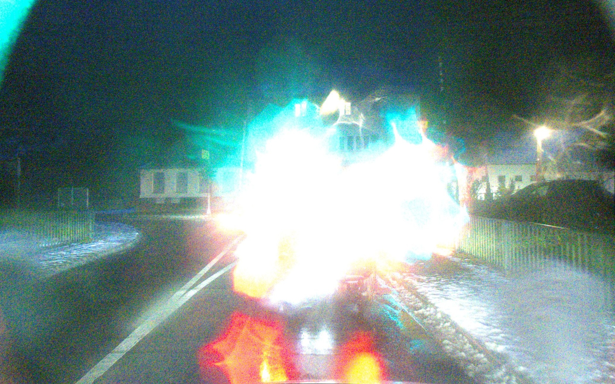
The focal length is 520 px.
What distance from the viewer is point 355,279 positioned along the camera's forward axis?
7.18 m

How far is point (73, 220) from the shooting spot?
45.7 feet

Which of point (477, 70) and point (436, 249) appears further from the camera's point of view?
point (436, 249)

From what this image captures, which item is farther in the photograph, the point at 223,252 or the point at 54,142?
the point at 54,142

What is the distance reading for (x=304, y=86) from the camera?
5074 centimetres

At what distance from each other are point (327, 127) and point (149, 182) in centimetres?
1774

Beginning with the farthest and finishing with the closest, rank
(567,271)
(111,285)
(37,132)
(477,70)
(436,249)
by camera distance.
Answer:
(37,132)
(436,249)
(477,70)
(111,285)
(567,271)

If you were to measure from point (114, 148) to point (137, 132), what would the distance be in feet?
12.6

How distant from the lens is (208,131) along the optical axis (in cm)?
7074

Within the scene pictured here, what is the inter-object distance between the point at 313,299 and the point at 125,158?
6117cm

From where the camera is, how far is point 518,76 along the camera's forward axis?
454 inches

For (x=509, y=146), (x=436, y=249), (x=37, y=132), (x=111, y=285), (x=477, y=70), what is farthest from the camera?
(x=37, y=132)

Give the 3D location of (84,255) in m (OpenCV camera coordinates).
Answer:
(-5.40, 1.52, 12.26)

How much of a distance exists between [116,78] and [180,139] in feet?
50.8

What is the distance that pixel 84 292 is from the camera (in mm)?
8427

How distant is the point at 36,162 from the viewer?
60107mm

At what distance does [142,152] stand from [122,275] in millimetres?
57897

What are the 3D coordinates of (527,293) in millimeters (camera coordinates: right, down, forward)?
(3077, 1432, 7397)

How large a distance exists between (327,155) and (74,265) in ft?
124

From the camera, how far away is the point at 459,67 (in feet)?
37.9

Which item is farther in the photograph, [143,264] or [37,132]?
[37,132]

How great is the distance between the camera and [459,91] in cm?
1270

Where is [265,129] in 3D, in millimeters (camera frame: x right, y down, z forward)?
(-4465, -5358, 49249)
